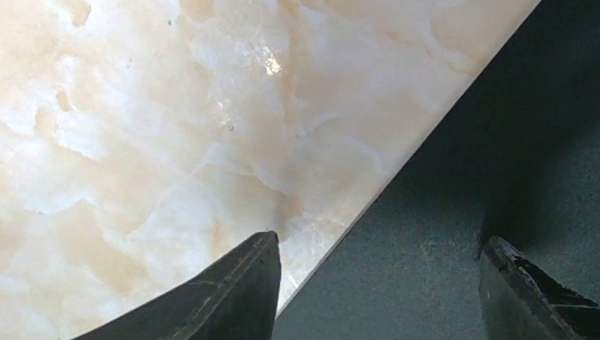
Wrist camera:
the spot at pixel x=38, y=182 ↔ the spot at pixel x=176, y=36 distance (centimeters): 6.0
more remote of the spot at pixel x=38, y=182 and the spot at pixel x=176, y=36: spot at pixel x=38, y=182
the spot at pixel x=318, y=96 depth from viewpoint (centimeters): 14.0
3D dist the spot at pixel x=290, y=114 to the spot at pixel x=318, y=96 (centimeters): 0.8
